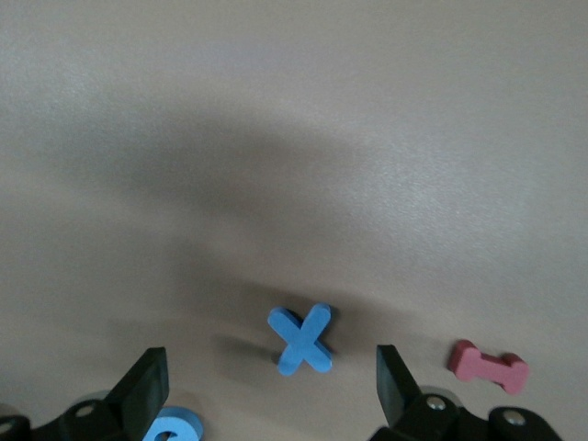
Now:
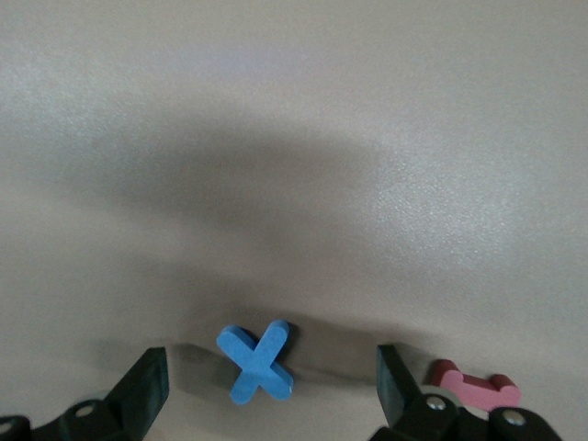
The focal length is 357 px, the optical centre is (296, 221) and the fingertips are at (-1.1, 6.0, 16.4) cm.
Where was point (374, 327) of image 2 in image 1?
[404, 310]
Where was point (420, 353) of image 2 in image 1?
[443, 333]
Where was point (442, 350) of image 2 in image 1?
[462, 331]
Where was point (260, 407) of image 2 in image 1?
[304, 378]
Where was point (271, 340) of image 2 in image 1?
[316, 320]
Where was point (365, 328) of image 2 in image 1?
[396, 310]
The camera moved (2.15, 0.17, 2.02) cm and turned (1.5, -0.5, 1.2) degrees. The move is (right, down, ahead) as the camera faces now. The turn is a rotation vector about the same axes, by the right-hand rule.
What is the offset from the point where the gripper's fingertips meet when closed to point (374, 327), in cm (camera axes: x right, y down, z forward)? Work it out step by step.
Same point in image 1: (404, 310)
Lens distortion: small
Without the rotation = (404, 310) rotated by (-1.5, 0.5, -1.2) degrees = (410, 318)
Parallax in x = 410 - 374 = 36 px
Pixels from centre = 410 - 296 = 114 px
Depth = (focal length · move right - pixels from centre · move ahead) / parallax = (357 · 2.15 - 114 · 2.02) / 36 = (767.55 - 230.28) / 36 = 537.27 / 36 = 14.9 cm
Right of the camera = (x - centre x) · depth / focal length = (374 - 296) · 14.9 / 357 = 3.3 cm
Down from the camera = (y - centre y) · depth / focal length = (327 - 221) · 14.9 / 357 = 4.4 cm
From the fingertips = (right, down, depth) - fingertips = (3.3, 4.4, 14.9) - (-1.1, 6.0, 16.4) = (4.4, -1.6, -1.5) cm
Between the fingers? maybe
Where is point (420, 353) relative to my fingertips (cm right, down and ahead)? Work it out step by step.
Same point in image 1: (443, 333)
Lens distortion: small
Without the rotation = (443, 333) rotated by (-1.5, 0.5, -1.2) degrees = (450, 341)
Parallax in x = 450 - 420 = 30 px
Pixels from centre = 450 - 296 = 154 px
Depth = (focal length · move right - pixels from centre · move ahead) / parallax = (357 · 2.15 - 154 · 2.02) / 30 = (767.55 - 311.08) / 30 = 456.47 / 30 = 15.2 cm
Right of the camera = (x - centre x) · depth / focal length = (420 - 296) · 15.2 / 357 = 5.3 cm
Down from the camera = (y - centre y) · depth / focal length = (353 - 221) · 15.2 / 357 = 5.6 cm
From the fingertips = (right, down, depth) - fingertips = (5.3, 5.6, 15.2) - (-1.1, 6.0, 16.4) = (6.4, -0.4, -1.2) cm
Between the fingers? no
